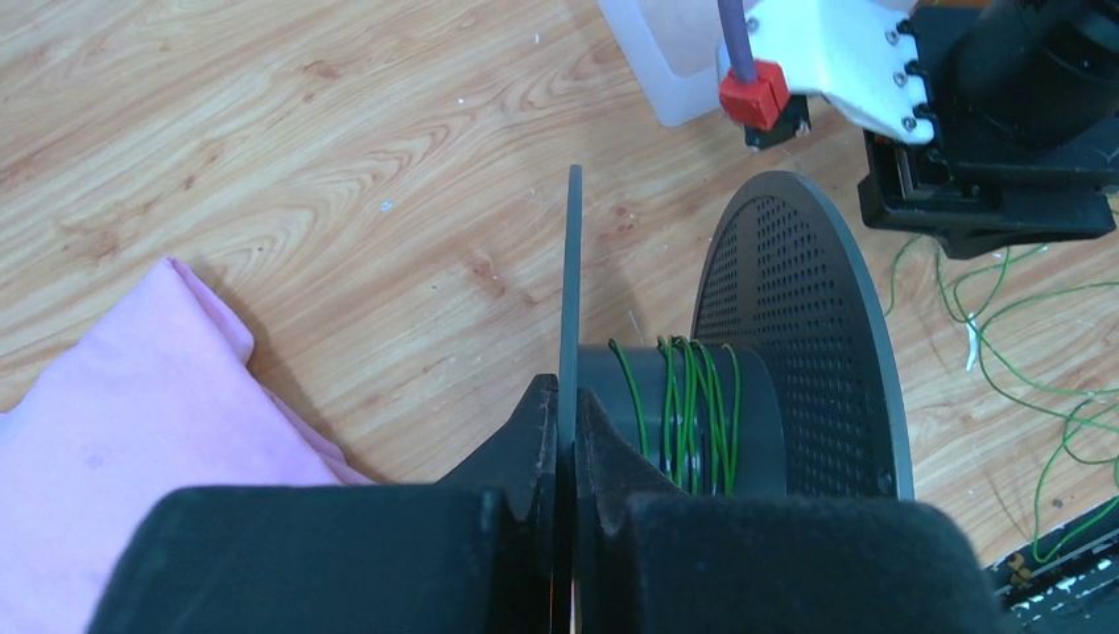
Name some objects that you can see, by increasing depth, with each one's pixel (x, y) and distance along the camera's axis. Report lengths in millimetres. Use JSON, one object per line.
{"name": "black cable spool", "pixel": [787, 289], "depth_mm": 163}
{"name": "purple cloth", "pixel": [160, 396], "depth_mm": 312}
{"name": "white plastic container", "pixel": [671, 46], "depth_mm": 364}

